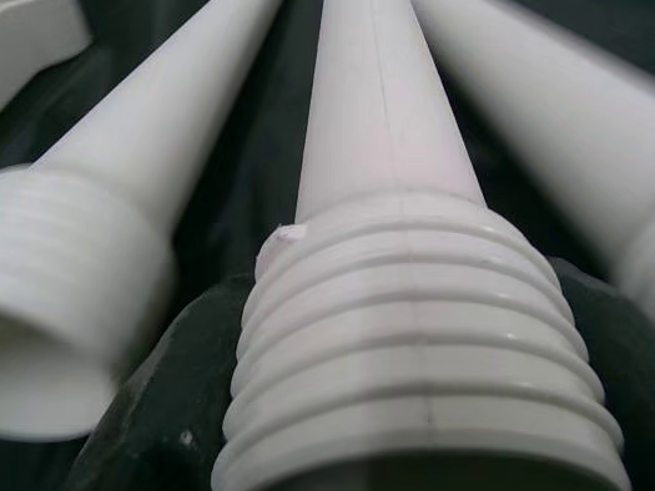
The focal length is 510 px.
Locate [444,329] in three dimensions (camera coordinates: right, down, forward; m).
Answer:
(0.013, 0.009, 0.055)

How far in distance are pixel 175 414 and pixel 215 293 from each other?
18 millimetres

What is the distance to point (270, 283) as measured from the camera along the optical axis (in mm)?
63

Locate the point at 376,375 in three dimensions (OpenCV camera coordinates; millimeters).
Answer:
(5, 14, 55)

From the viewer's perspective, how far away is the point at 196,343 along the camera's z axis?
0.210ft

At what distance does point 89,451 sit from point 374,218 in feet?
0.136

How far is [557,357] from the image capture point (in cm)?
5.5

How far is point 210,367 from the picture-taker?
0.061 meters

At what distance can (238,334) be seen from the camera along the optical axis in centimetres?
6.5

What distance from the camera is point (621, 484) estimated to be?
5.4 centimetres

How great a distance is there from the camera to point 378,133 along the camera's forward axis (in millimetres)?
79

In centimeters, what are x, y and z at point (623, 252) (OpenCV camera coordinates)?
(4.8, 0.1, 8.0)

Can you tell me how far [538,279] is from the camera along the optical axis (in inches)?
2.33

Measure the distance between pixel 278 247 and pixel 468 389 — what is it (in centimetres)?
2.9

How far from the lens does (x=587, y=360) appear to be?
60 mm

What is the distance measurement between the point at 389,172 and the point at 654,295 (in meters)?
0.043

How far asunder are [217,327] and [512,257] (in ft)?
0.124
